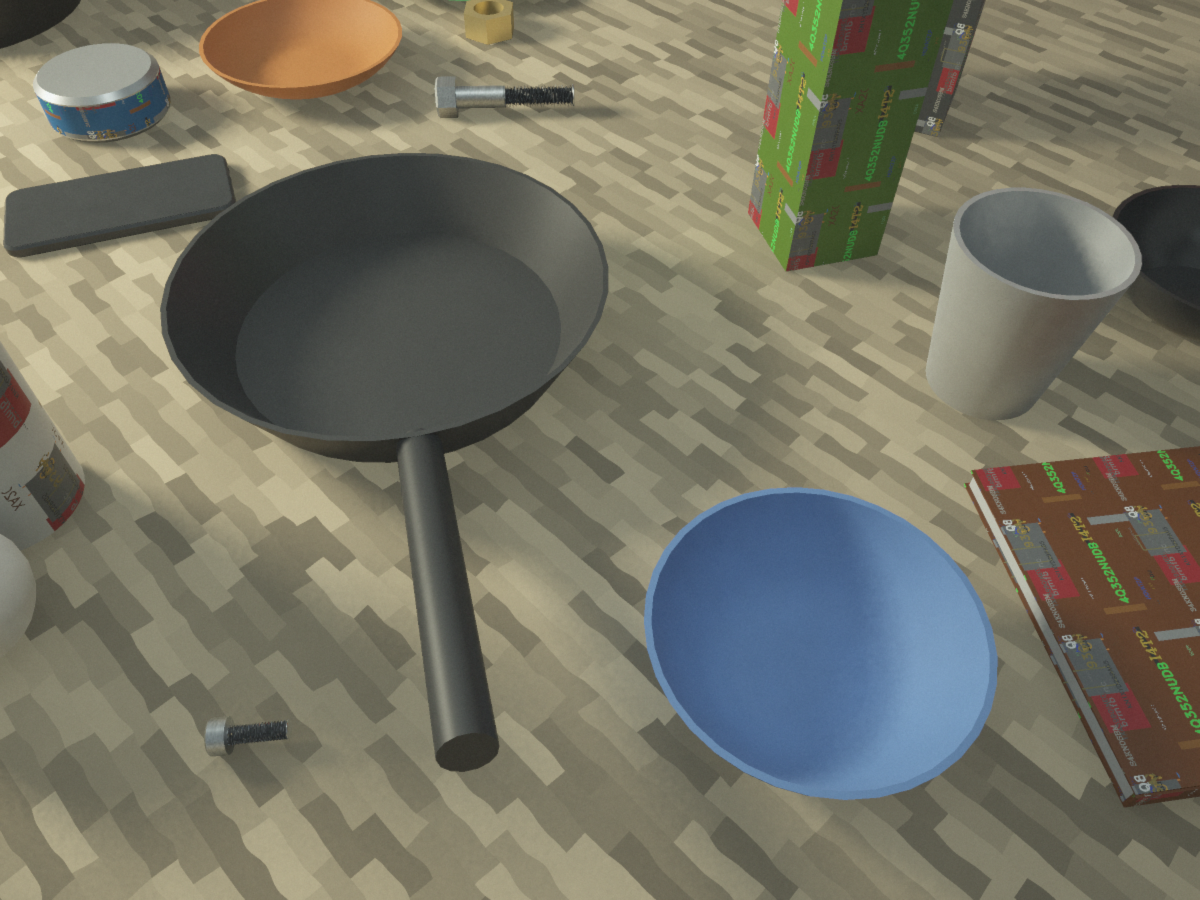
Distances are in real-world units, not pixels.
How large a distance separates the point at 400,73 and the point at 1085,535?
595 mm

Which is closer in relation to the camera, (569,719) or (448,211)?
(569,719)

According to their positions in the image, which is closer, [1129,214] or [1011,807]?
[1011,807]

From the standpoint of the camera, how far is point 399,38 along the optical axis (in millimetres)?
718

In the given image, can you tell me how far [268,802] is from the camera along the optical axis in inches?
14.65

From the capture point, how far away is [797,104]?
1.731 feet

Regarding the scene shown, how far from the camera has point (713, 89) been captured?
2.404 ft

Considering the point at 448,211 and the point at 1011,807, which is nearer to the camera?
the point at 1011,807

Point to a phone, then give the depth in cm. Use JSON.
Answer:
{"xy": [116, 205], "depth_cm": 61.1}

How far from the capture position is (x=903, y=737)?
14.88 inches

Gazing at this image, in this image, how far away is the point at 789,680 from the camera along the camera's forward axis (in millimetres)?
405

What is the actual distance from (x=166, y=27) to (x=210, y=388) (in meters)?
0.483

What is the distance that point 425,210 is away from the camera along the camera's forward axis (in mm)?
599

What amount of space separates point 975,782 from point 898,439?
185 millimetres

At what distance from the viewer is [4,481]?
1.353ft

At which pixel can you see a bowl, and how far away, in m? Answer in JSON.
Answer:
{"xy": [301, 46], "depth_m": 0.759}

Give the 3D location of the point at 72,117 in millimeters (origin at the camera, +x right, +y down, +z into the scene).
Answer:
(-368, -232, 653)

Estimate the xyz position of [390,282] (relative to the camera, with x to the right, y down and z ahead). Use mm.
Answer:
(-128, -102, 571)

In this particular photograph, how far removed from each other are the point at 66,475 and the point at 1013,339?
0.461 metres
